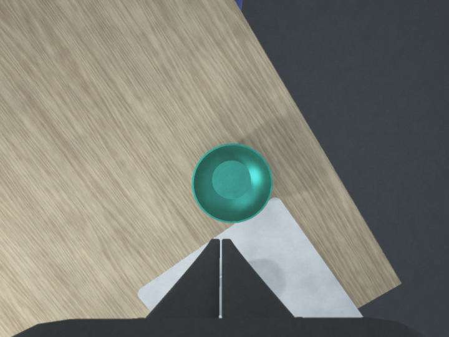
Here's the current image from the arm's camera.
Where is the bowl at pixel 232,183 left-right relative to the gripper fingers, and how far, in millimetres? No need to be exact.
19 right
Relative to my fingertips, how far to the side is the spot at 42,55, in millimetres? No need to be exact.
281 left
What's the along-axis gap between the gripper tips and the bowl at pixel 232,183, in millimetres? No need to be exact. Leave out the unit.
234
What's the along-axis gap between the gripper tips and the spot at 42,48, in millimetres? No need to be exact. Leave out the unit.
237
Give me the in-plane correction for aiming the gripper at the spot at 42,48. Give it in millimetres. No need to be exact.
279 left, then 210 up
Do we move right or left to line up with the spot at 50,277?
left
